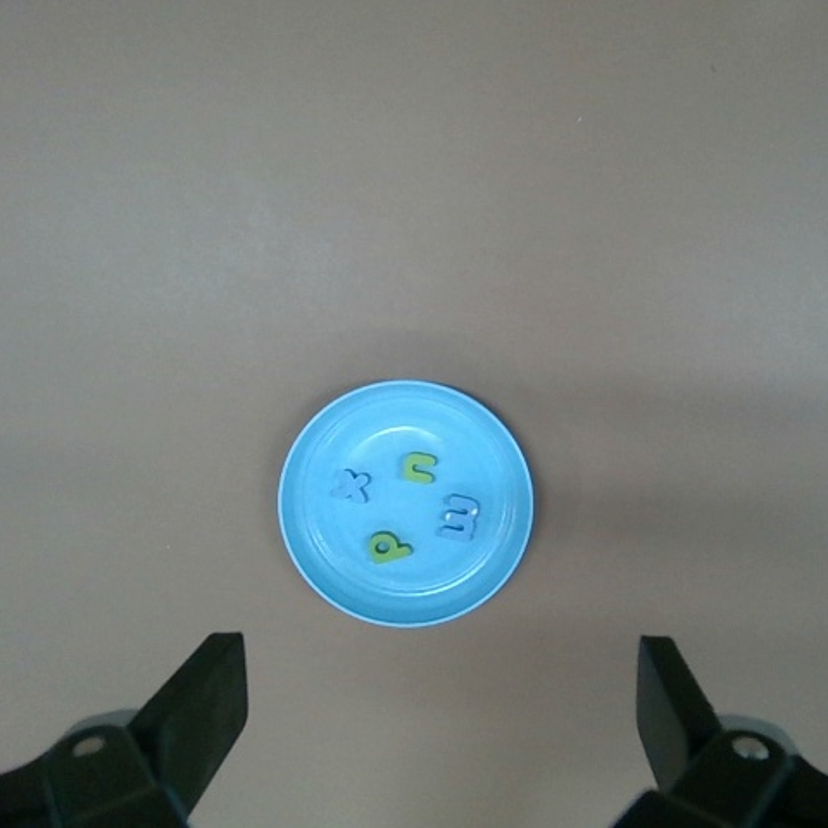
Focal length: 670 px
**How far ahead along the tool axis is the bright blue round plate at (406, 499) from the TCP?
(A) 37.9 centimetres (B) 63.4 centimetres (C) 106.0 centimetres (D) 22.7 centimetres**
A

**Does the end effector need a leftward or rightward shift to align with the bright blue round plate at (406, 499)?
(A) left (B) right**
A

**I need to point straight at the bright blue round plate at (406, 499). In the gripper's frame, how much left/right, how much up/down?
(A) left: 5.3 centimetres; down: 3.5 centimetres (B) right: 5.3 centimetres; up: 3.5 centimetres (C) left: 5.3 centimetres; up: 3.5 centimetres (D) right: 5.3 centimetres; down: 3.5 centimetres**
A

